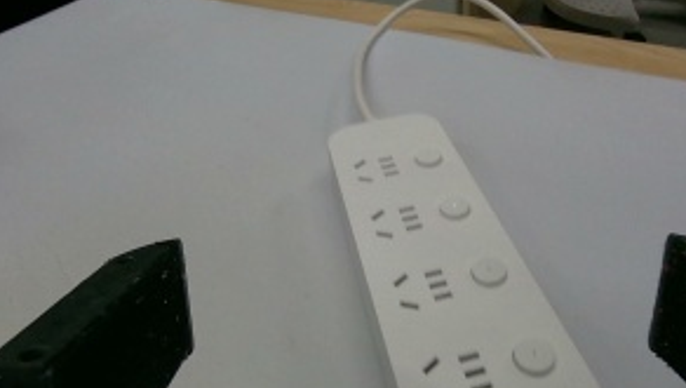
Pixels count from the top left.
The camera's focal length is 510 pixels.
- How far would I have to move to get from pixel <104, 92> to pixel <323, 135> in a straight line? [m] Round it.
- 0.20 m
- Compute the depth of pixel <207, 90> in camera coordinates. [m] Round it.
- 0.41 m
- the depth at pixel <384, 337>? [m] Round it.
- 0.19 m
